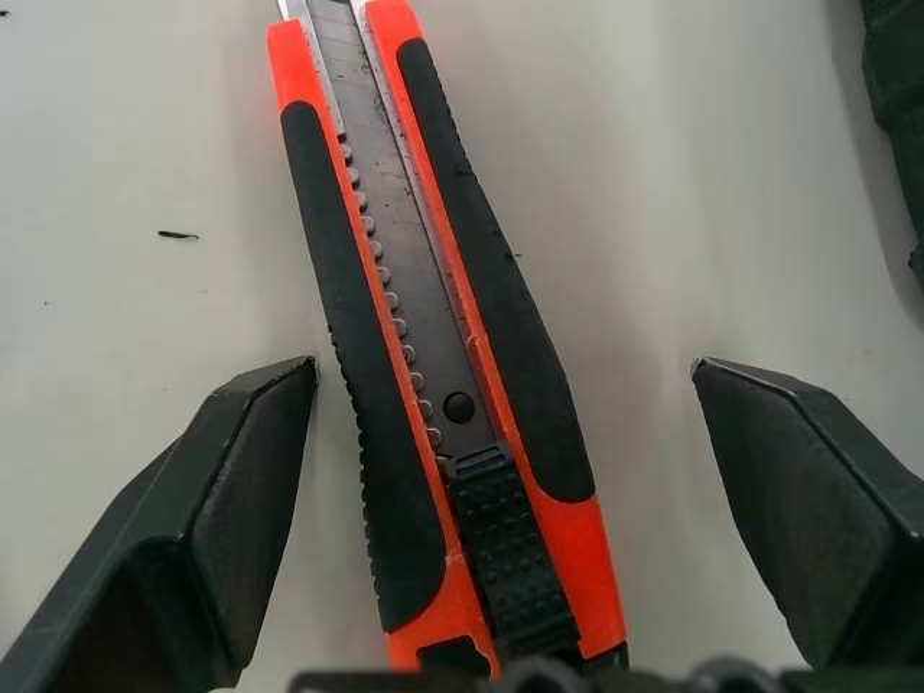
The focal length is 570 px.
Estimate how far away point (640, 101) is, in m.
0.12
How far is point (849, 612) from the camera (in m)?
0.06
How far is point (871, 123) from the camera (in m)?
0.12
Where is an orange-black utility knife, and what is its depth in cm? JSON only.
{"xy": [488, 552], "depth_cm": 8.1}
